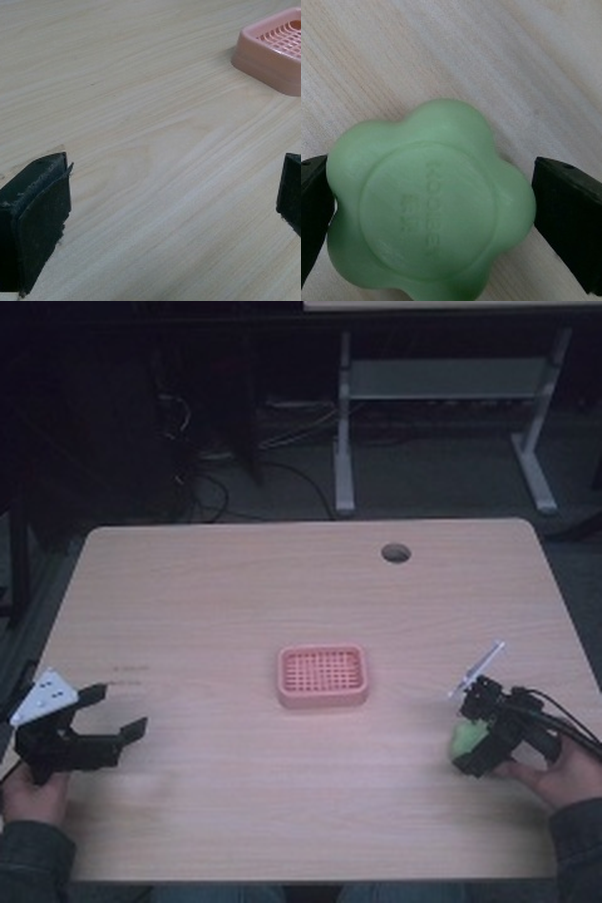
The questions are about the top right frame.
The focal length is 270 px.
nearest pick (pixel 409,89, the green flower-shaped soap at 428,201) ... The green flower-shaped soap at 428,201.
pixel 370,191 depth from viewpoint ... 0.074 m.
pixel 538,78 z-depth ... 0.115 m.
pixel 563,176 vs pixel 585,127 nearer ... Pixel 563,176.
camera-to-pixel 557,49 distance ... 0.116 m.
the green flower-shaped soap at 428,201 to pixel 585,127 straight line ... 0.077 m.
